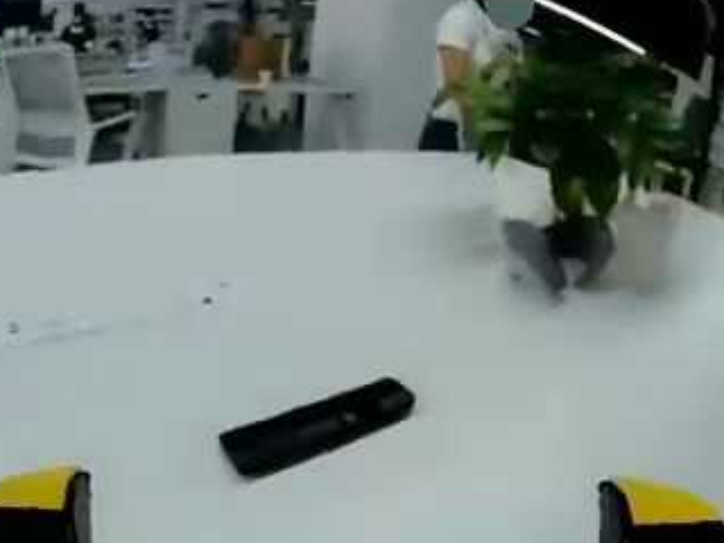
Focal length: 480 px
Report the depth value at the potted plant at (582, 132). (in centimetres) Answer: 57 cm
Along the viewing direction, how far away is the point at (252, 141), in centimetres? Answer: 319 cm
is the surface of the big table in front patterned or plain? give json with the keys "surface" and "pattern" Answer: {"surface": "tabletop", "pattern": "mostly plain"}
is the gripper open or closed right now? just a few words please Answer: open, jaws wide apart
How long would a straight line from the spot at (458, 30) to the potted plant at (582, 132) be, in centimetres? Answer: 95 cm
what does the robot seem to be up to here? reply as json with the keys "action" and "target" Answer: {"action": "reach to pick up", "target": "slim black remote-like object"}
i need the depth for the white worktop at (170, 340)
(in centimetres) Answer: 40 cm
